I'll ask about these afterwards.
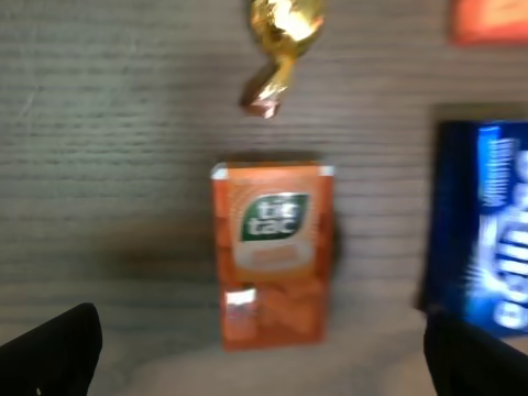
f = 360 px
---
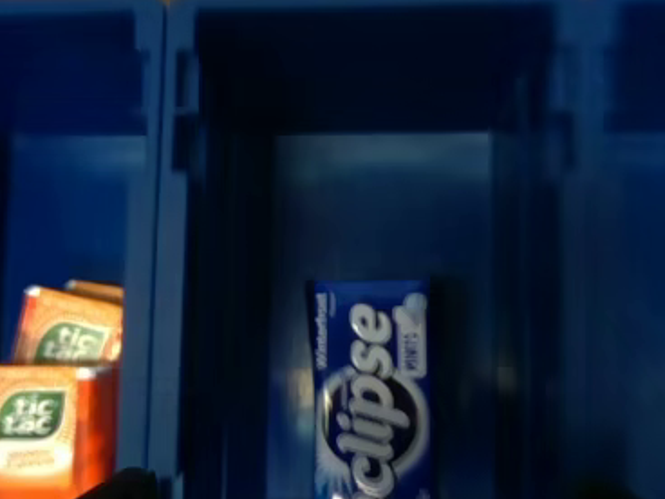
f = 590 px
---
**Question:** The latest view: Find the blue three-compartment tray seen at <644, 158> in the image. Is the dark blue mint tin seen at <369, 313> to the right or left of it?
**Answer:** Left.

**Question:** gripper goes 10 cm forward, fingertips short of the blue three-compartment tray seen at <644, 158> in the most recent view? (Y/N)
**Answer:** Y.

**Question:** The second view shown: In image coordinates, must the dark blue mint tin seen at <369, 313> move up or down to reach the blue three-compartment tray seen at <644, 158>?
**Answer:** Up.

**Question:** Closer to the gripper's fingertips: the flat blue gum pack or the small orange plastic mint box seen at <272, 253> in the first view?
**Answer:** The small orange plastic mint box.

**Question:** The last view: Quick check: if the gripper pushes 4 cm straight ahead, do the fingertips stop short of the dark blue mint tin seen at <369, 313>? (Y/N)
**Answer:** Y.

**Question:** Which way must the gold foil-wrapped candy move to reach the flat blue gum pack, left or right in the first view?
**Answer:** Right.

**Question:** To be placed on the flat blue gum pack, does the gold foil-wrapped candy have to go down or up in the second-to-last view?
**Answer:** Down.

